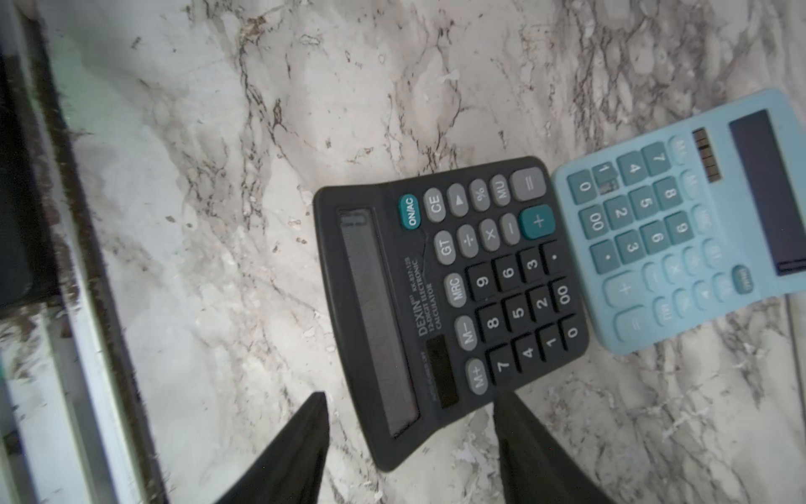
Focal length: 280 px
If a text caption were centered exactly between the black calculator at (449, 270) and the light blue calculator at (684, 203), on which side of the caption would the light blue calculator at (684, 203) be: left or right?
right
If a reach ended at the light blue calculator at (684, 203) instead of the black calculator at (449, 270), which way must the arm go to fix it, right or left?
left
